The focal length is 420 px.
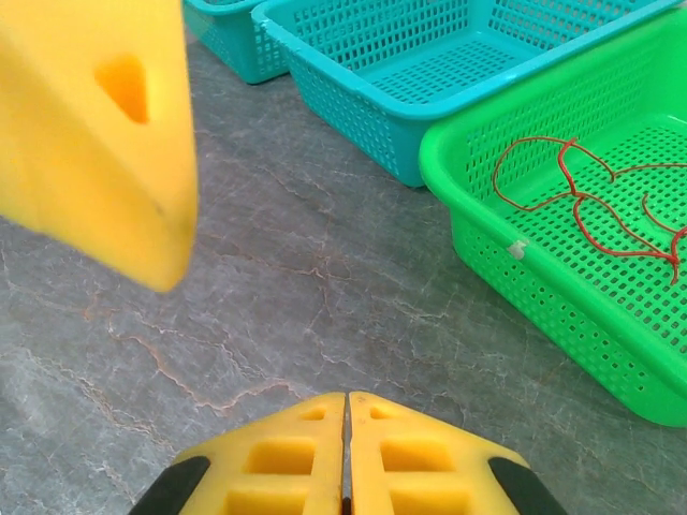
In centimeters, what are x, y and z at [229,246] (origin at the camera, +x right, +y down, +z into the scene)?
(-10.1, -0.7, 35.7)

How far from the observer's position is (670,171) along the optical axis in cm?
37.9

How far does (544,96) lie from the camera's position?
328 millimetres

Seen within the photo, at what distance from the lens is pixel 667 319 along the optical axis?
291 mm

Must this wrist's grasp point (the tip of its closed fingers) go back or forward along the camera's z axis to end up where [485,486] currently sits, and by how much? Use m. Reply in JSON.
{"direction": "back", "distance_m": 0.036}

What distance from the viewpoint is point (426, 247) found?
346 millimetres

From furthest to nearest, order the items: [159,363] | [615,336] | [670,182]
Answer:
[670,182], [159,363], [615,336]

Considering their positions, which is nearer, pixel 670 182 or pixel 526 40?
pixel 670 182

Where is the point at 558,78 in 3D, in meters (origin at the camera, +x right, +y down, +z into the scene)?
(0.165, -0.137, 0.326)

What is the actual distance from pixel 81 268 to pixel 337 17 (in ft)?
1.185

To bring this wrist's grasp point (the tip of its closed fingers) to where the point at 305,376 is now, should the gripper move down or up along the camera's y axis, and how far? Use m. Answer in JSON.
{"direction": "down", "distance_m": 0.047}

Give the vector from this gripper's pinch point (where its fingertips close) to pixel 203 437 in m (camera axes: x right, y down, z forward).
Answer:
(-0.090, 0.079, 0.166)

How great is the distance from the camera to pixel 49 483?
247 millimetres

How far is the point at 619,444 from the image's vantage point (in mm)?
247

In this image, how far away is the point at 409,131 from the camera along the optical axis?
0.305m

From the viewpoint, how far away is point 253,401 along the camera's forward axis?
27.2 centimetres

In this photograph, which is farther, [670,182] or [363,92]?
[670,182]

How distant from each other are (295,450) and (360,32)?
0.501 meters

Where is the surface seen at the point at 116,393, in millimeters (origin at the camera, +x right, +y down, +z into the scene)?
(-156, 94, 280)

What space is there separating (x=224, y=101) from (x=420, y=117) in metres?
0.310

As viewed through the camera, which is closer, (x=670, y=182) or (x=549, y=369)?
(x=549, y=369)

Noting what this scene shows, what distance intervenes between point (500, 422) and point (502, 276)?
0.301 ft

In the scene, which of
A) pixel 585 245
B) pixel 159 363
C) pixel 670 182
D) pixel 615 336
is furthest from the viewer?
pixel 670 182

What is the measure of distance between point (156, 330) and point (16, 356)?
0.099 m

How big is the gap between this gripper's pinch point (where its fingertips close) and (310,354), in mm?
203

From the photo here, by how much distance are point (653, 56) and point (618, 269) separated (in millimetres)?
226

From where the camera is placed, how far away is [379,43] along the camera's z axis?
50.1cm
